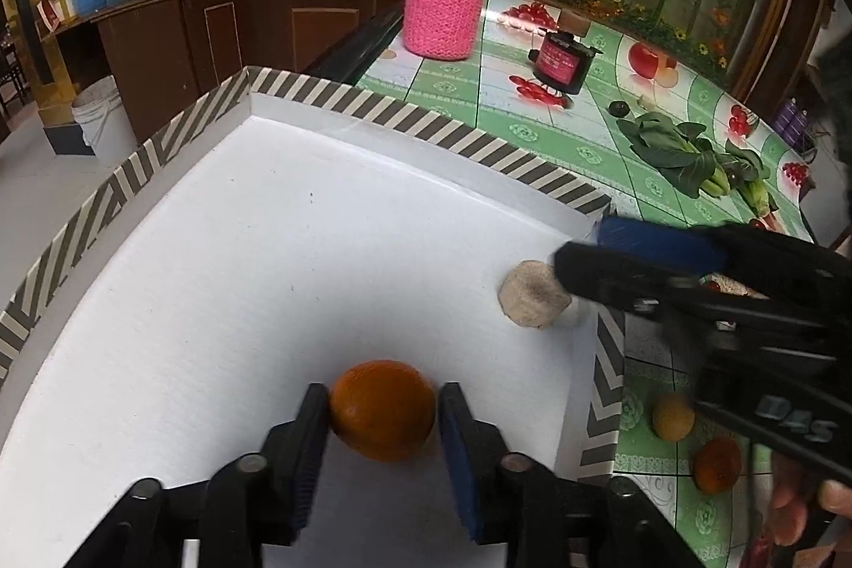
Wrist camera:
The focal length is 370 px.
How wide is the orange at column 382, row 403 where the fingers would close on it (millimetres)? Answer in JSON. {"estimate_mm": 31}
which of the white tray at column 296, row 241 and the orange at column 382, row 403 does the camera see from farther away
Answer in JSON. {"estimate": "white tray"}
